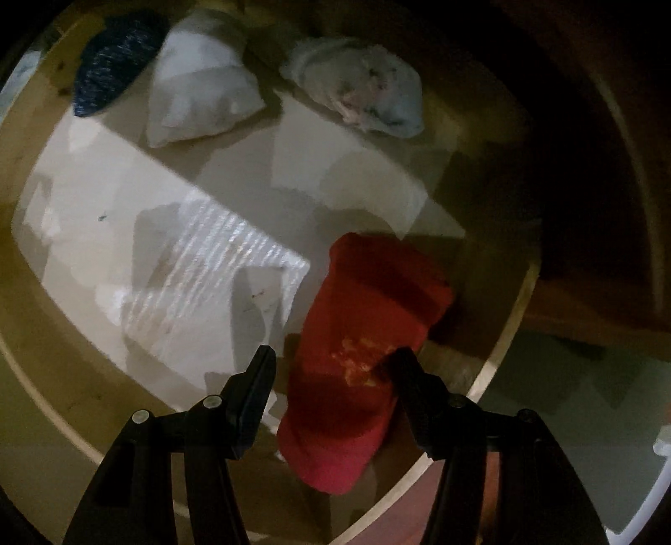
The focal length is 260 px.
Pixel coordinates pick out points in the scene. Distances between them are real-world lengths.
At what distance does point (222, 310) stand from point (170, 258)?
0.045 meters

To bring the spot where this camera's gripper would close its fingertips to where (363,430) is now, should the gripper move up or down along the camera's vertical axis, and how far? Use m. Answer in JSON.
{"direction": "down", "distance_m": 0.029}

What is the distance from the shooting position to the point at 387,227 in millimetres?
160

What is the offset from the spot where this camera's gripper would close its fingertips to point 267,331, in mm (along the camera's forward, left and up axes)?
(19, 40, 10)

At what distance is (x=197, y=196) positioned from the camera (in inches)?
5.12

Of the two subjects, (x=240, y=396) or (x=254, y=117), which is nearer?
(x=240, y=396)

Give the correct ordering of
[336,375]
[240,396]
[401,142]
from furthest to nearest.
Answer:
[401,142], [336,375], [240,396]

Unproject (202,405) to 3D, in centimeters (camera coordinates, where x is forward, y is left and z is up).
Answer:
(7.1, 4.3, -3.9)

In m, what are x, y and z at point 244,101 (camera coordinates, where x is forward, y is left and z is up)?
(0.105, 0.047, 0.098)

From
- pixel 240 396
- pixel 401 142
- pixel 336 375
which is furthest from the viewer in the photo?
pixel 401 142

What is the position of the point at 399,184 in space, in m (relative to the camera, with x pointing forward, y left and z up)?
(0.159, -0.044, 0.068)

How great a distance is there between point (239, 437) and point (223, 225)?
11.3cm

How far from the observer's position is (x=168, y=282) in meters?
0.131

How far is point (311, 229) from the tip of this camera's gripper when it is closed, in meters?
0.073

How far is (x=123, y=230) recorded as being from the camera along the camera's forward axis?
12.0 centimetres

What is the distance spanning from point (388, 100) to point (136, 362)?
23.0 cm

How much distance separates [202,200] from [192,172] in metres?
0.020

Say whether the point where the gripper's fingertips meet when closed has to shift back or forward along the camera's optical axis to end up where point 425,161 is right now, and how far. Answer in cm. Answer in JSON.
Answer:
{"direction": "forward", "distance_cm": 3.3}

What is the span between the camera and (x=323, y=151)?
14.4 centimetres

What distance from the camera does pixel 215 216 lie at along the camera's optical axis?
0.440 feet

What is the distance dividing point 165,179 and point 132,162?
0.109 ft

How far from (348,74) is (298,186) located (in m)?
0.079

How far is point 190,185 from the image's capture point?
128mm

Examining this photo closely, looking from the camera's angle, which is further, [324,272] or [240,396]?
[324,272]

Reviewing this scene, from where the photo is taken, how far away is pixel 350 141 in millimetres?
147

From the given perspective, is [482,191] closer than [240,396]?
No

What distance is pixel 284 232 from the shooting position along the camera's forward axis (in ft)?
0.474
